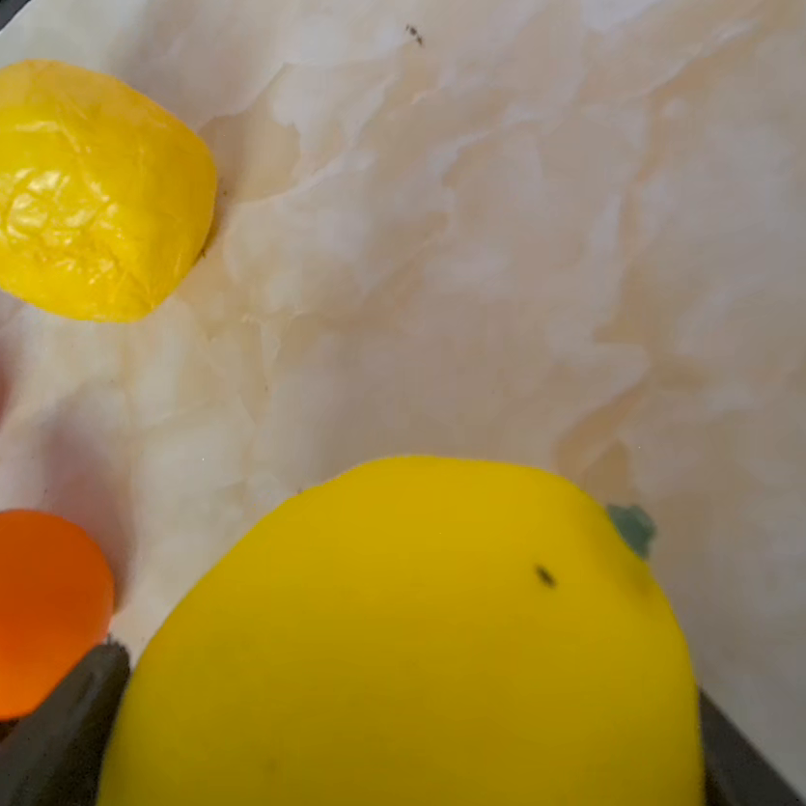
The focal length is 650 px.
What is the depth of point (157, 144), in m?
0.133
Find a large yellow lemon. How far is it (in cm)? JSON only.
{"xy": [410, 708], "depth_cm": 5.9}
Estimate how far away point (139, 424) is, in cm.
16.4
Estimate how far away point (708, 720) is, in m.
0.074
